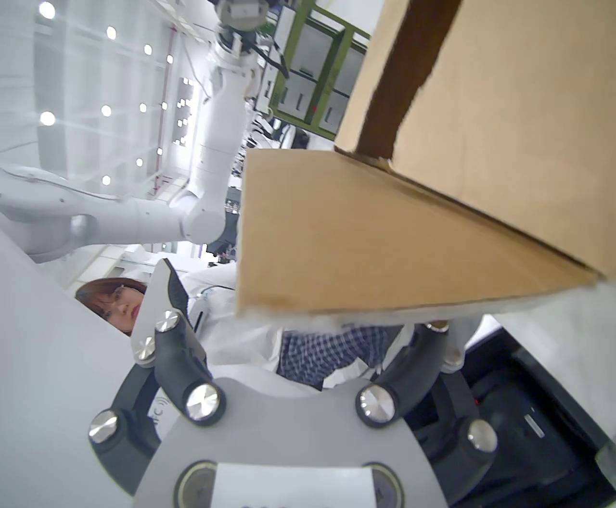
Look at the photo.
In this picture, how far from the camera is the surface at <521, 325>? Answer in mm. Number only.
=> 204
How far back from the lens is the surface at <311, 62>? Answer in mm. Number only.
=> 1482
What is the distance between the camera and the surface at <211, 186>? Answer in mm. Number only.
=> 483
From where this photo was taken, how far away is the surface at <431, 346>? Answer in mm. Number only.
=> 68
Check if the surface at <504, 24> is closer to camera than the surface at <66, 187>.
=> yes
